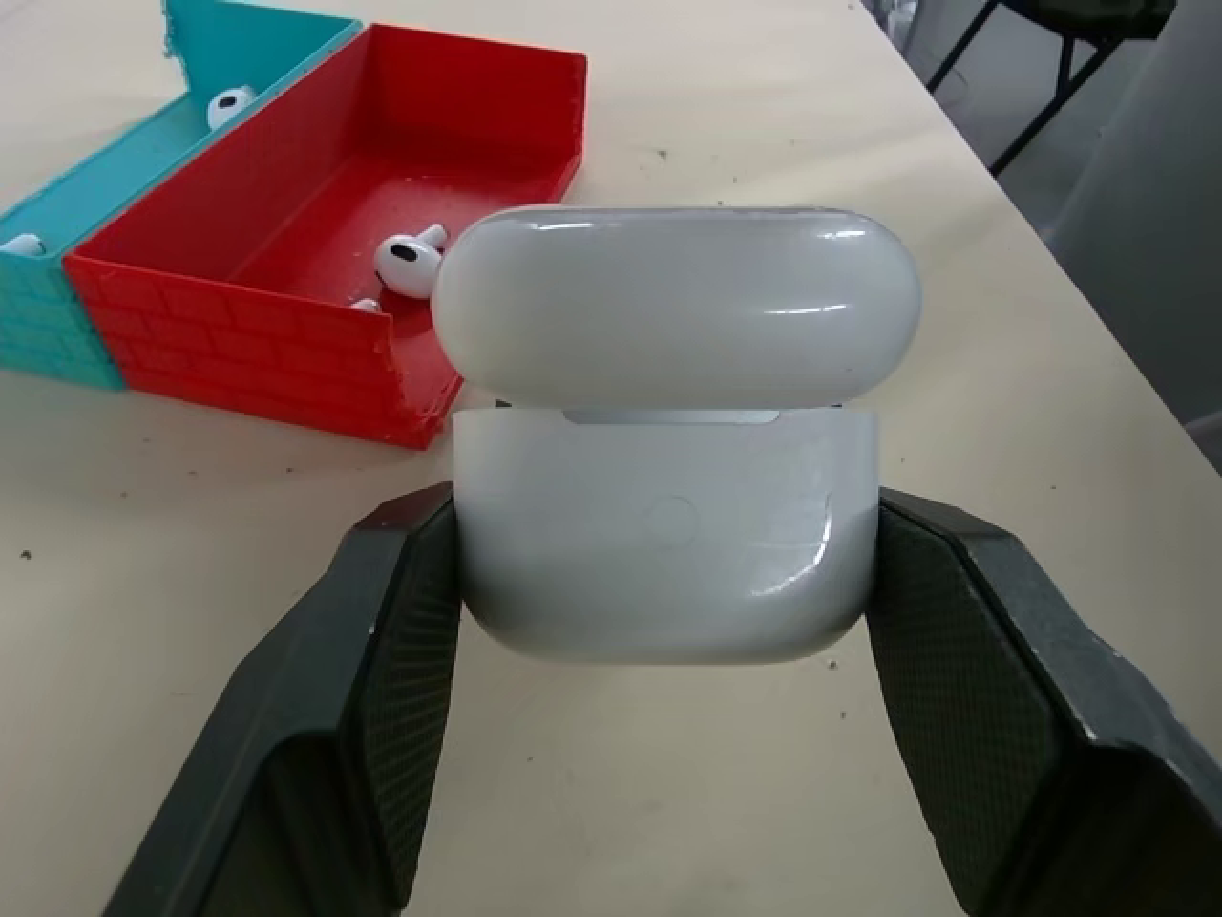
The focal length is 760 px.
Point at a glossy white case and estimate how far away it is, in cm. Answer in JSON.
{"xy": [642, 535], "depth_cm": 8.5}
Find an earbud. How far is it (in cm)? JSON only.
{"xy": [405, 258], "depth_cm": 23.9}
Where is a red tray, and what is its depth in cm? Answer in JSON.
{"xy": [218, 287], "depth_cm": 17.0}
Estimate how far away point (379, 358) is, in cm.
17.4
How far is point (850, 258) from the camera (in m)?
0.08
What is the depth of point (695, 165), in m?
0.34
